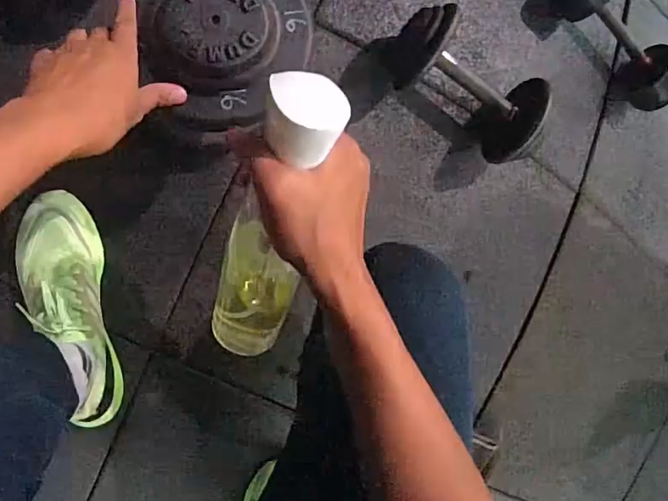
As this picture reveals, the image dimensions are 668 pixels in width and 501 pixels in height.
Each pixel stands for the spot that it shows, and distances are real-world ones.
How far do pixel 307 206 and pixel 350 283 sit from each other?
6.0 cm

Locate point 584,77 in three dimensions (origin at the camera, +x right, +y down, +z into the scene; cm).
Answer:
(45.1, -30.6, 81.3)

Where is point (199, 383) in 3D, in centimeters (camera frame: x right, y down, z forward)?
(-17.7, 17.7, 66.8)

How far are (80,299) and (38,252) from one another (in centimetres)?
8.5

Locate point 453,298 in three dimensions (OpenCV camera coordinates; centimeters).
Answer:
(17.9, 6.7, 76.5)

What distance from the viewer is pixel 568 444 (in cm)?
84.6

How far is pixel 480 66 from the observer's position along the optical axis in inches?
29.64

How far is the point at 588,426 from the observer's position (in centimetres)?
86.2

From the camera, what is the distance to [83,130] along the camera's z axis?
12.03 inches

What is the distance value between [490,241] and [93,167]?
1.887 feet

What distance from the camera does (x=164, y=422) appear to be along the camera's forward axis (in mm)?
656

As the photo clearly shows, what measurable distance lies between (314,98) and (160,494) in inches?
23.48

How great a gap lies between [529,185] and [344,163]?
542 millimetres

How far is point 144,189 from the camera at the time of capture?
0.64 m

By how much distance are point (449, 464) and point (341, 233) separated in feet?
0.60

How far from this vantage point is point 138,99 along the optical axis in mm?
362

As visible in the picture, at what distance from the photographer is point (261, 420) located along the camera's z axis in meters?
0.67

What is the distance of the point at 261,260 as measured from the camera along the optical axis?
17.35 inches
